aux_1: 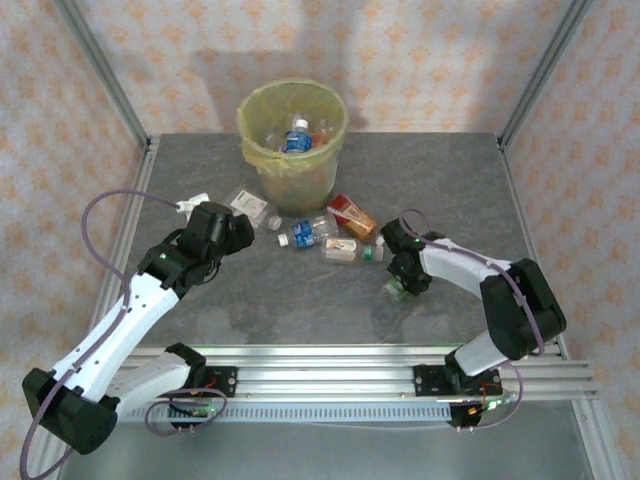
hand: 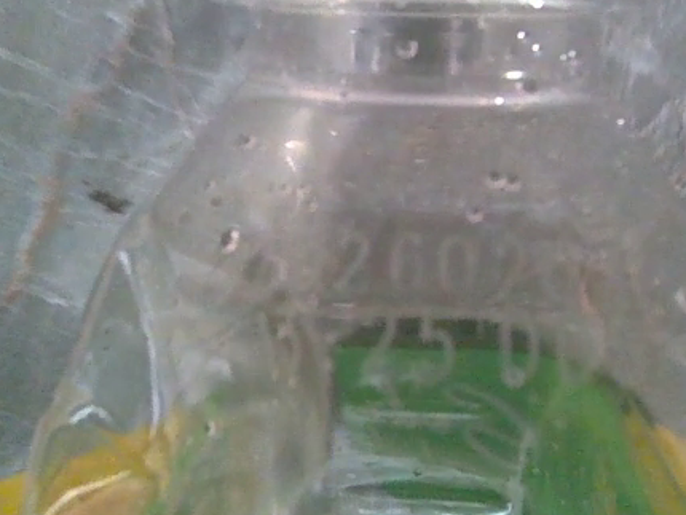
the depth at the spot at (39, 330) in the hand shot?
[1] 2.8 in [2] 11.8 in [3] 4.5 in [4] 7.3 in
[3] 4.5 in
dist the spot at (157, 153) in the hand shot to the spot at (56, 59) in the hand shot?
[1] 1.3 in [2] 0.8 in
[2] 0.8 in
